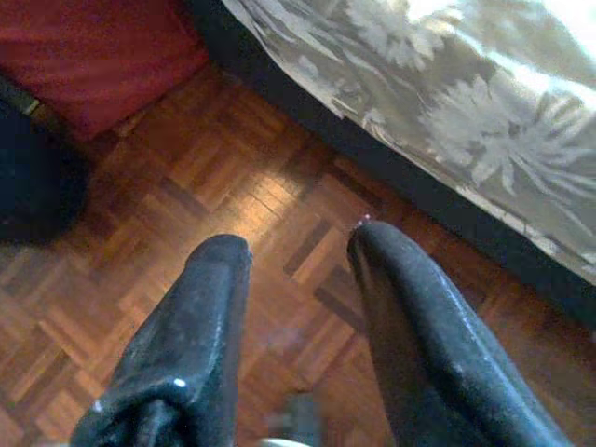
Operator: Could you estimate how far point <534, 48> is from the camera?
A) 105.8 cm B) 48.4 cm C) 32.7 cm D) 71.5 cm
Robot: C
Operator: Which is closest to the camera between point <237, 153> and point <492, 72>?
A) point <237, 153> B) point <492, 72>
Robot: B
Operator: How far is point <202, 157> away from point <82, 128>?
A) 3.1 cm B) 6.5 cm C) 27.6 cm D) 13.4 cm
Robot: C
Operator: Checking: how far is point <442, 227> from my camera right now?
A) 121.2 cm B) 23.8 cm C) 70.4 cm D) 40.9 cm
Robot: C
Operator: Depth estimate for point <82, 128>, please.
A) 38.8 cm B) 18.6 cm C) 80.8 cm
Robot: C
Operator: Can you tell how far point <145, 288> is from the camera?
A) 302.5 cm B) 75.2 cm C) 606.8 cm D) 150.8 cm
Robot: B
Operator: Could you estimate how far point <202, 157> is from the camera?
A) 263.3 cm B) 143.2 cm C) 77.8 cm
Robot: C
Operator: Point <442, 227> to point <237, 153>, how far?
A) 42.6 cm B) 81.4 cm
Robot: A
